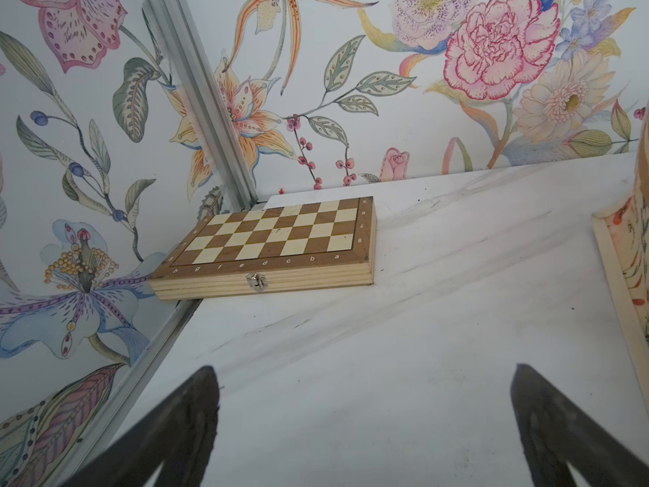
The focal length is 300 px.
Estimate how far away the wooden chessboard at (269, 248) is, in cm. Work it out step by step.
True size ≈ 24.0 cm
Opposite edges: (168, 257), (374, 240)
Apparent size = √((374 − 168)² + (257 − 240)²) = 207 px
Depth = focal length × true size ÷ apparent size = 300 × 24.0 ÷ 207 = 34.8 cm
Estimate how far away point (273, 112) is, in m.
0.484
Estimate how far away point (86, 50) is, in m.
0.308
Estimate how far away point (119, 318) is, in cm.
31.9
